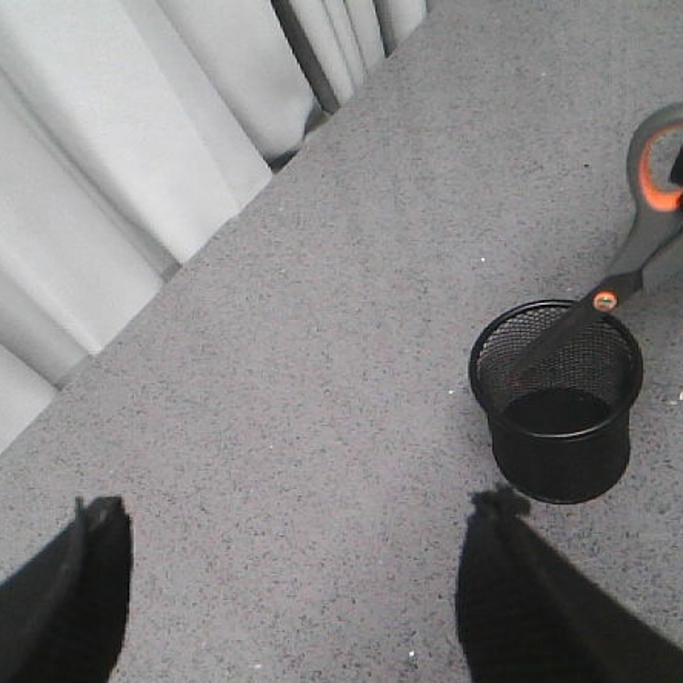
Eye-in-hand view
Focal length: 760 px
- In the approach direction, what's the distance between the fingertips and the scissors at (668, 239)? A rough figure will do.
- 25 centimeters.
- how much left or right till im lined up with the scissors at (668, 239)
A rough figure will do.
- Right 17 centimeters.
